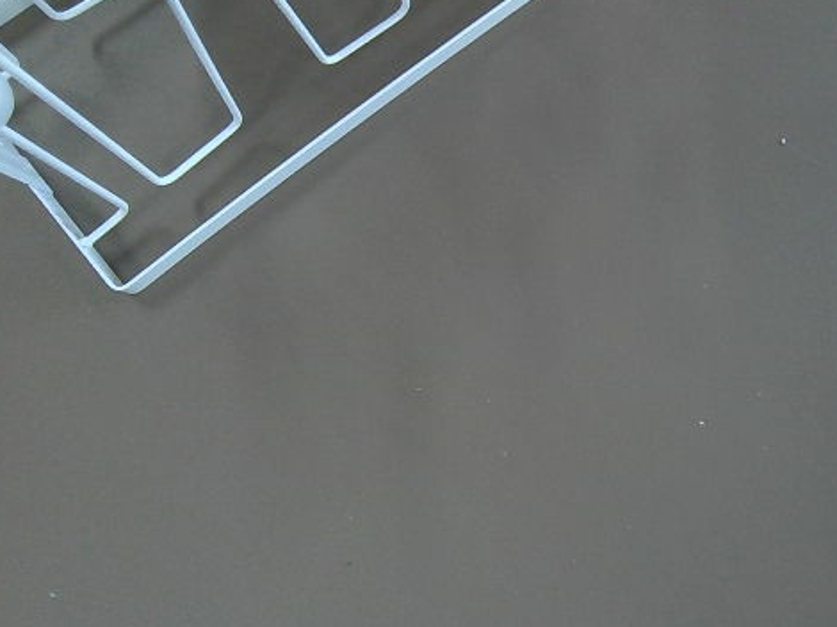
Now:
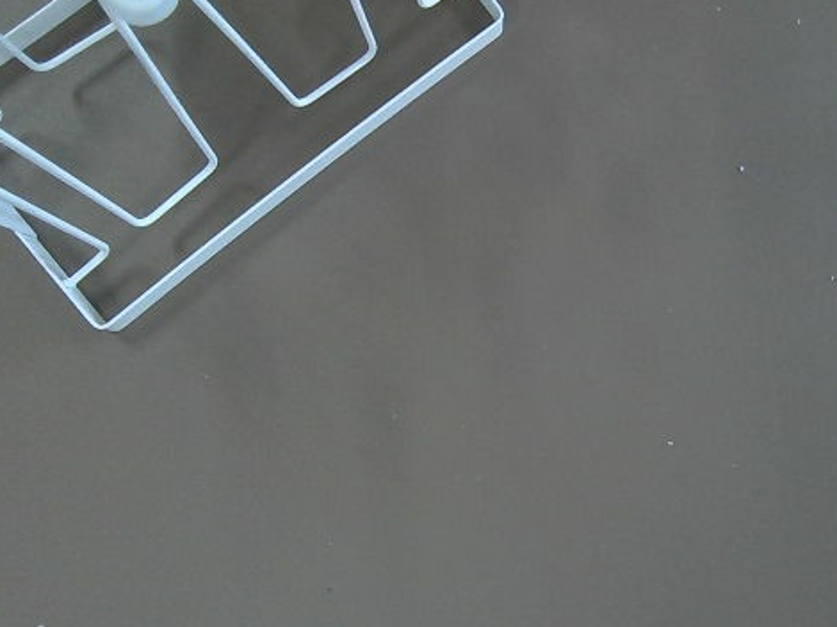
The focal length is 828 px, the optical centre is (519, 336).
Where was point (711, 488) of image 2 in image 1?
[743, 470]
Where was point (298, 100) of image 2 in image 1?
[327, 57]
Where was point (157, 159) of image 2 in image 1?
[179, 115]
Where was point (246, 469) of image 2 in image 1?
[266, 438]
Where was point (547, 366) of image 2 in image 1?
[578, 340]
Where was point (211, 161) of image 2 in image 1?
[235, 118]
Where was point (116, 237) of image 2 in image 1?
[136, 195]
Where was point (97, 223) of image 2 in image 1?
[117, 180]
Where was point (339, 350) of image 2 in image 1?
[364, 318]
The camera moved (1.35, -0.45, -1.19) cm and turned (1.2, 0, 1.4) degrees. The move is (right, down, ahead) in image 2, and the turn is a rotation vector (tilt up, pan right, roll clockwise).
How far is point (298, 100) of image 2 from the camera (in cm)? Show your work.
Match in image 1: (327, 57)
Lens distortion: small
Without the rotation = (327, 57) rotated by (-1.2, 0, -1.4) degrees = (322, 81)
Parallax in x = 322 - 298 = 24 px
Pixels from centre = 322 - 519 = -197 px
Depth = (focal length · move right - pixels from centre · move ahead) / parallax = (828 · 1.35 - (-197) · (-1.19)) / 24 = (1117.8 - 234.43) / 24 = 883.37 / 24 = 36.8 cm
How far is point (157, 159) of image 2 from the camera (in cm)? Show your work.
Match in image 1: (179, 115)
Lens distortion: small
Without the rotation = (179, 115) rotated by (-1.2, 0, -1.4) degrees = (176, 142)
Parallax in x = 176 - 157 = 19 px
Pixels from centre = 176 - 519 = -343 px
Depth = (focal length · move right - pixels from centre · move ahead) / parallax = (828 · 1.35 - (-343) · (-1.19)) / 19 = (1117.8 - 408.17) / 19 = 709.63 / 19 = 37.3 cm
